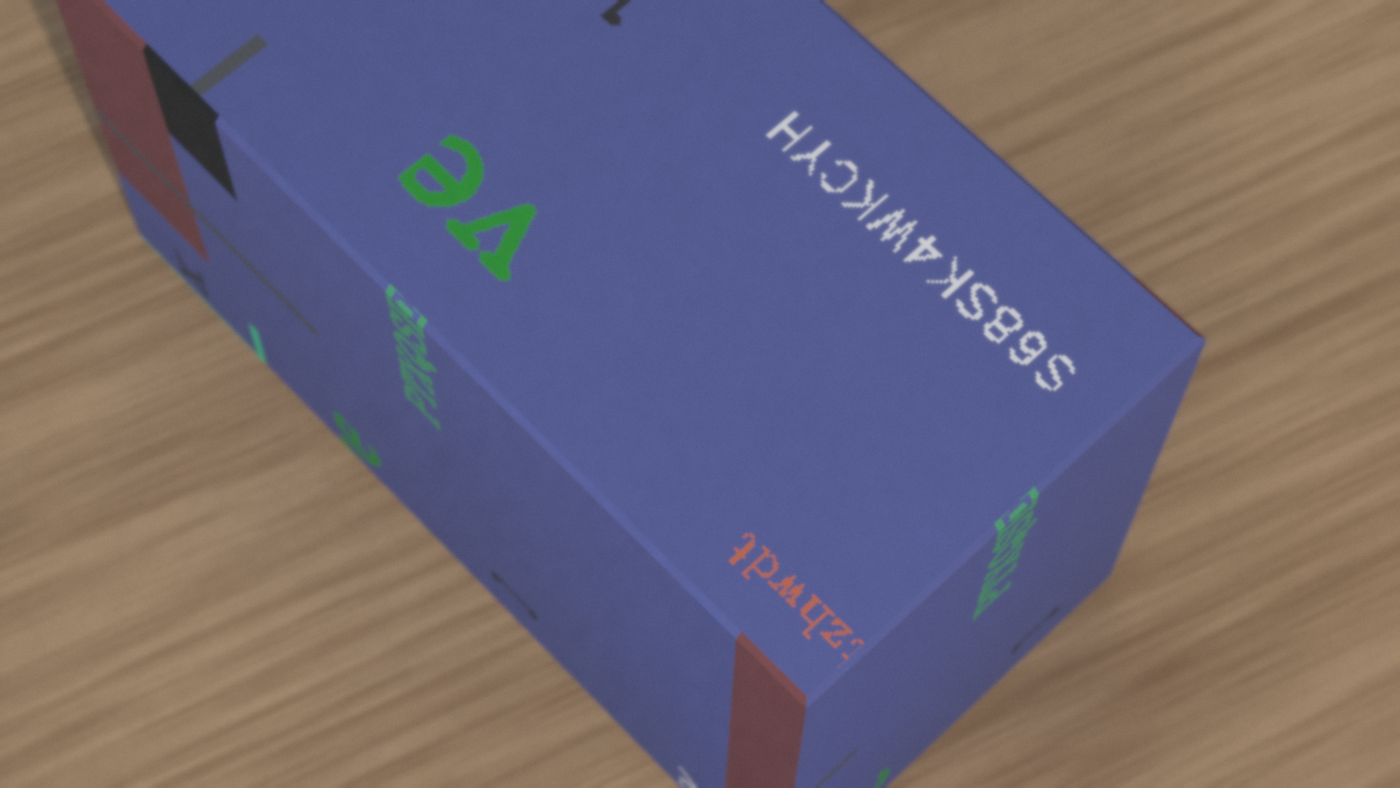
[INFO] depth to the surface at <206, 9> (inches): 12.9
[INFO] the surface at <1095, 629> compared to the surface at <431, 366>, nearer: surface at <431, 366>
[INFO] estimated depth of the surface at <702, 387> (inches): 12.2
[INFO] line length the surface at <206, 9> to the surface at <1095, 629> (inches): 5.6
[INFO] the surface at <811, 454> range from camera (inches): 12.0
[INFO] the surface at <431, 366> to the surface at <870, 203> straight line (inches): 2.1
